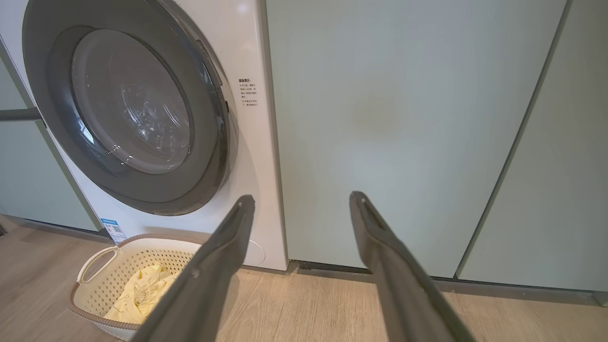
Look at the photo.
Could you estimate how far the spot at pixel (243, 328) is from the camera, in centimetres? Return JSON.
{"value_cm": 54.6}
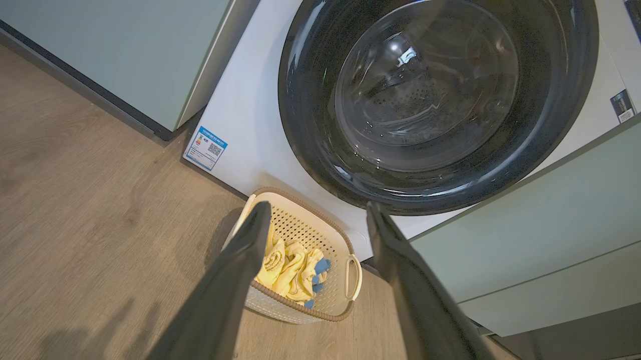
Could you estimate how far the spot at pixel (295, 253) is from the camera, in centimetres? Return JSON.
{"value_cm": 56.7}
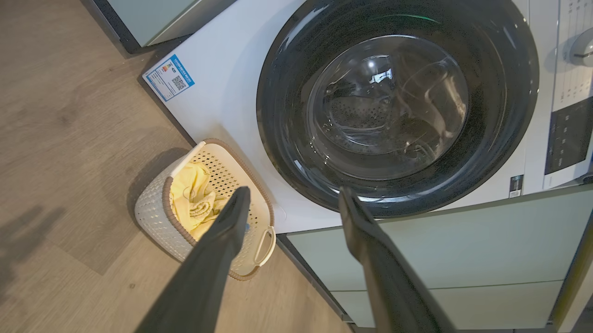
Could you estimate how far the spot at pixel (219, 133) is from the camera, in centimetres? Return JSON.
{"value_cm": 56.9}
